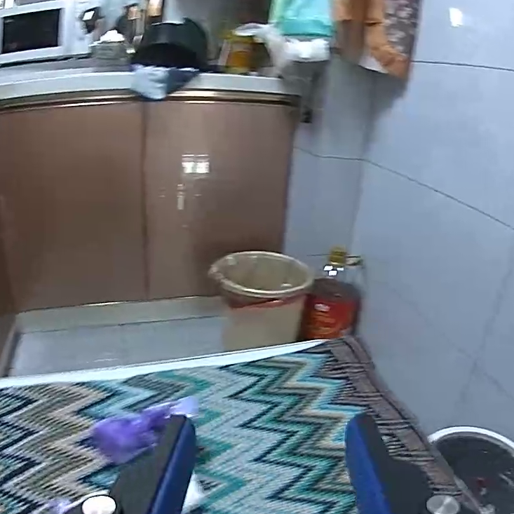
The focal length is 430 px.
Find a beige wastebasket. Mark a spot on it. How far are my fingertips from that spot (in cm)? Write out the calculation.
Where the fingertips would meet: at (270, 424), depth: about 13.1 cm
Beige wastebasket: at (263, 316), depth: about 113.5 cm
Forward = object depth - fingertip depth = 113.5 - 13.1 = 100.4 cm
Right of the fingertips: about -2.2 cm
Down from the fingertips: about -2.4 cm
Total distance = sqrt(forward^2 + right^2 + down^2) = sqrt(100.4^2 + (-2.2)^2 + (-2.4)^2) = 100.5 cm
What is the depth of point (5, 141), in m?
0.967
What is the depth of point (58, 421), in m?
0.377
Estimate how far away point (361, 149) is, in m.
1.155
